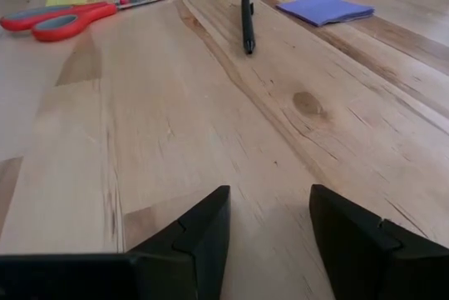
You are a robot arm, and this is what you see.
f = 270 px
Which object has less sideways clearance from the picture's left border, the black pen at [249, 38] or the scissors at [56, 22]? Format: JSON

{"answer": "the scissors"}

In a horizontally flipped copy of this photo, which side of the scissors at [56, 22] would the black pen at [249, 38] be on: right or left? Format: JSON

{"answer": "left"}

